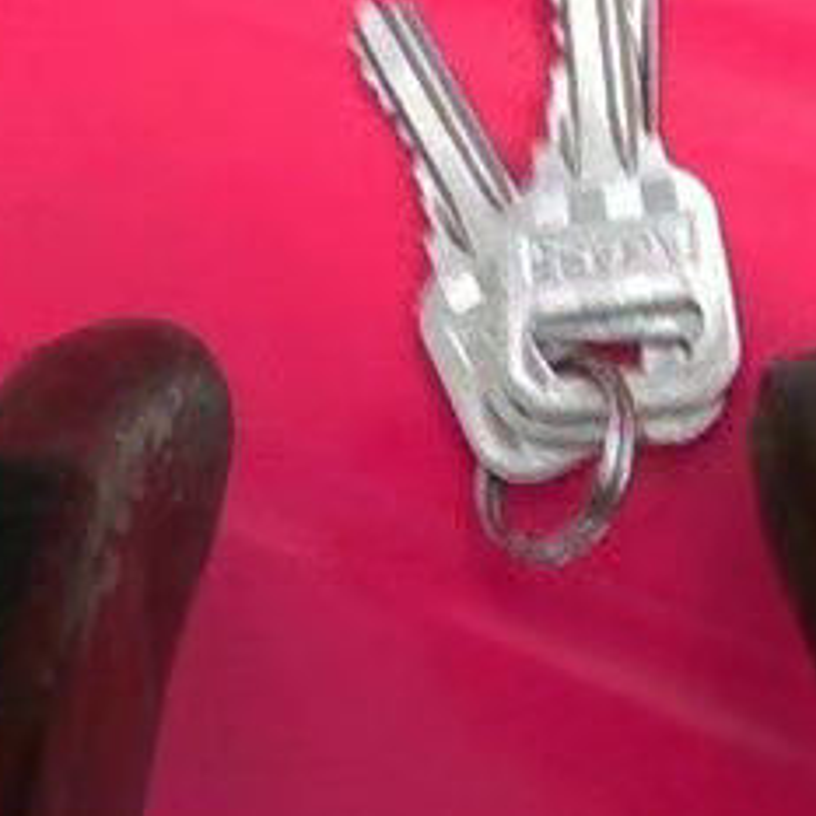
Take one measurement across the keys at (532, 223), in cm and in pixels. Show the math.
Real size ≈ 2.4 cm
Edges: (430, 248), (702, 183)
Apparent size = √((702 − 430)² + (248 − 183)²) = 280 px
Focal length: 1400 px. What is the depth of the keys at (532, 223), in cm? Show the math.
Depth = focal length × real size ÷ apparent size = 1400 × 2.4 ÷ 280 = 12.0 cm
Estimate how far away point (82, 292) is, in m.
0.140
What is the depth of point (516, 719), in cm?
11.6
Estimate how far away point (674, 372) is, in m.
0.114
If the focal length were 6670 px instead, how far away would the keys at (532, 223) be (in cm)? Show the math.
Depth = focal length × real size ÷ apparent size = 6670 × 2.4 ÷ 280 = 57.2 cm
